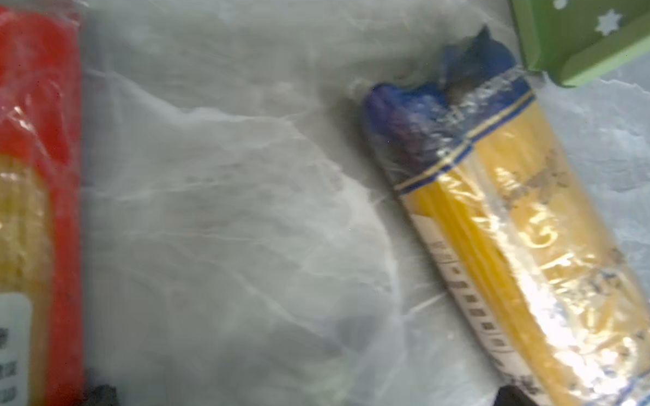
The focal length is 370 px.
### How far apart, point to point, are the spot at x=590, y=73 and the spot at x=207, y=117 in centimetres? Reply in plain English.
The actual distance between the spot at x=590, y=73 and the spot at x=207, y=117 is close to 15.9cm.

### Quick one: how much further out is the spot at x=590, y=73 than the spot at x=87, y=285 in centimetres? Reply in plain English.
The offset in depth of the spot at x=590, y=73 relative to the spot at x=87, y=285 is 5.9cm.

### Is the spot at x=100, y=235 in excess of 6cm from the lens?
yes

